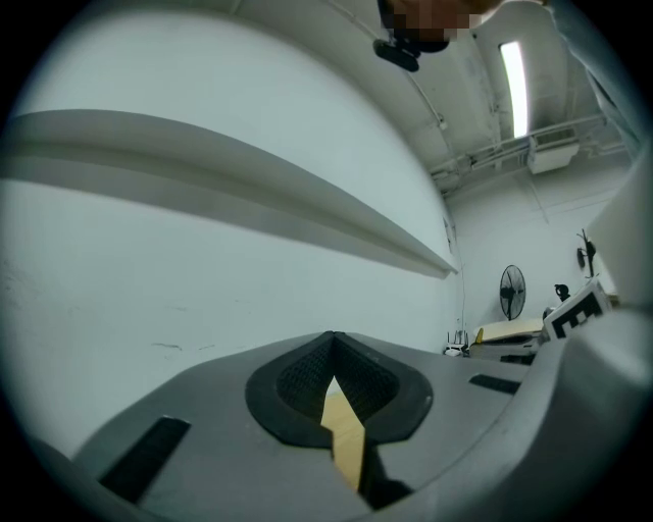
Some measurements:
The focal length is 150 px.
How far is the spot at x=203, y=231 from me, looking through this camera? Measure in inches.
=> 13.4 in
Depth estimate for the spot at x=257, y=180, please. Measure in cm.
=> 41.2 cm
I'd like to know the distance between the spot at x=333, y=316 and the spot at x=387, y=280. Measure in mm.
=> 438 mm
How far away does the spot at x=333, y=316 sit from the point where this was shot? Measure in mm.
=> 574 mm
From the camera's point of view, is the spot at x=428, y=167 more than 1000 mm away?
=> yes
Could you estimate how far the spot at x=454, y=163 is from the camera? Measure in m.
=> 1.841 m
